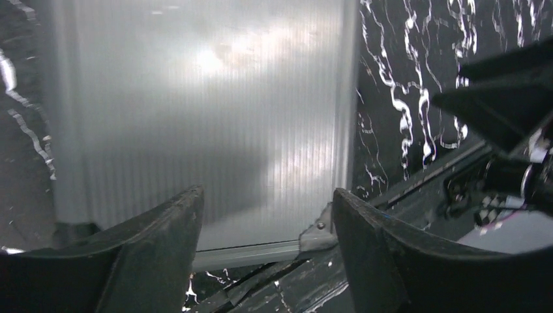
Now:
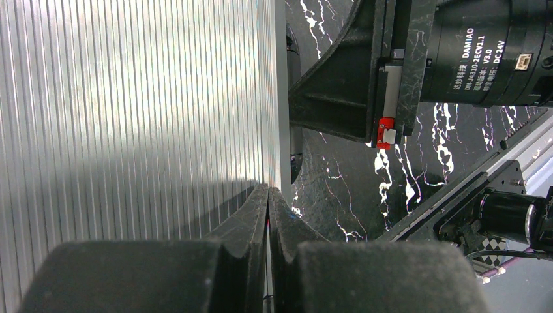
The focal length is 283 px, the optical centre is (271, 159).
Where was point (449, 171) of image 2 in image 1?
[463, 137]
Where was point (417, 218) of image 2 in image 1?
[431, 173]
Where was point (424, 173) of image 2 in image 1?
[441, 136]
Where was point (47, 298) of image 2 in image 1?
on the gripper
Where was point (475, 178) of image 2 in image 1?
[485, 145]
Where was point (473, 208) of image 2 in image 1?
[479, 170]
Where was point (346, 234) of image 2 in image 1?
[372, 178]
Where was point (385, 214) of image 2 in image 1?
[405, 166]
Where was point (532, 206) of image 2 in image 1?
[529, 169]
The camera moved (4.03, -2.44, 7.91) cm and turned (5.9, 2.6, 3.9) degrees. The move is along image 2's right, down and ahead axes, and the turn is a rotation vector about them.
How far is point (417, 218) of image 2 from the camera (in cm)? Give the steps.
In image 1: (431, 173)
Lens distortion: small
Corrected for the turn = (431, 173) rotated by (-5.9, -2.6, -3.9) degrees = (417, 191)
Parallax in y = 191 - 218 = -27 px
Pixels from centre = 191 - 159 = 32 px
Depth = (focal length × move down - pixels from centre × move ahead) / parallax = (283 × (-2.44) - 32 × 7.91) / (-27) = (-690.52 - 253.12) / (-27) = -943.64 / (-27) = 34.9 cm
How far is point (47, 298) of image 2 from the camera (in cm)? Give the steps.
In image 1: it moves with the camera, so can't triangulate
Estimated depth ≈ 3.0 cm
